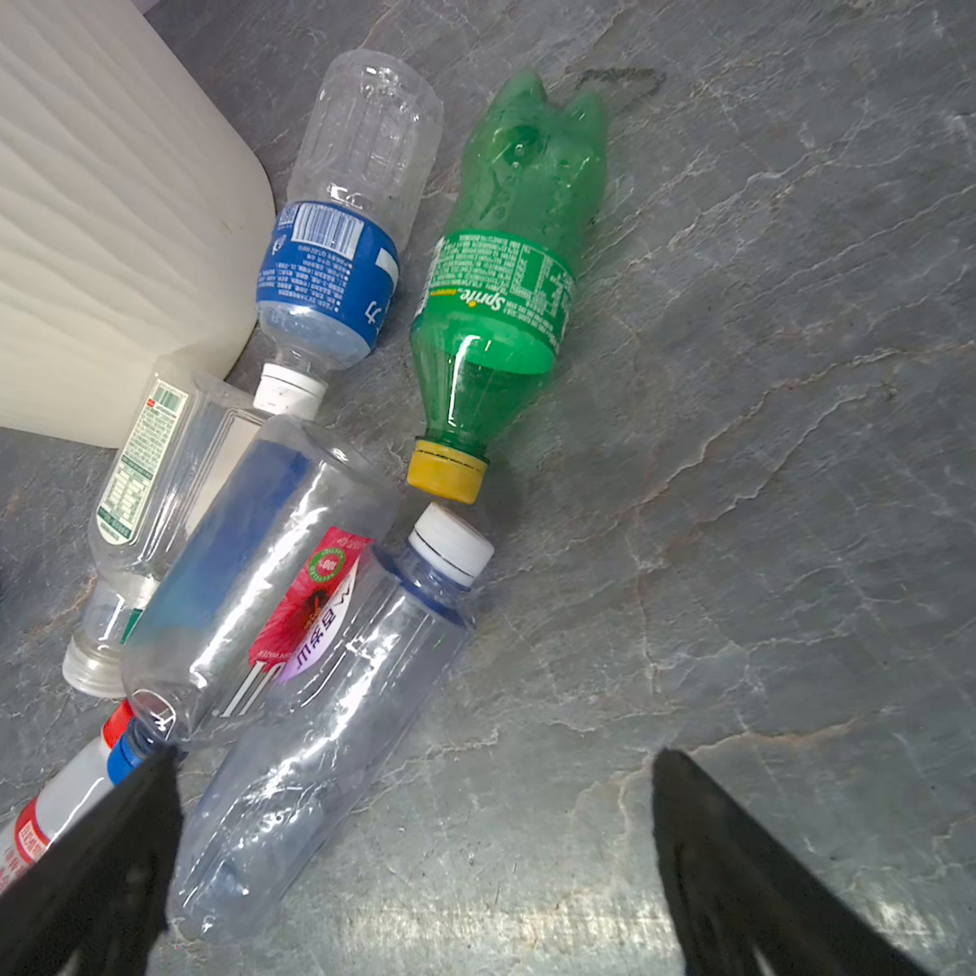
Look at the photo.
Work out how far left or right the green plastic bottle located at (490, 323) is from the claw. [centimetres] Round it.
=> Right by 3 cm
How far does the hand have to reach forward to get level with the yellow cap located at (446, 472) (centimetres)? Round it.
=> 13 cm
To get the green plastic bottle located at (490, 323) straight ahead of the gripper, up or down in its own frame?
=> Up
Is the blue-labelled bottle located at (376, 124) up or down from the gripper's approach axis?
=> Up
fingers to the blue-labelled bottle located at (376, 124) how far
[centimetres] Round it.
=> 25 cm
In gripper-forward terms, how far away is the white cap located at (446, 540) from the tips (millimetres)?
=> 114 mm
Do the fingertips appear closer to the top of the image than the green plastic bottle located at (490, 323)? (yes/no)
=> No
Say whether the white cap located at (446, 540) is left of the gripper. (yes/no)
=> No
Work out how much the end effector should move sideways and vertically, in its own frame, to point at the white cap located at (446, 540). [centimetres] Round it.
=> Right by 1 cm; down by 3 cm
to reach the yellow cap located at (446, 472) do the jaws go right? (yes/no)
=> Yes
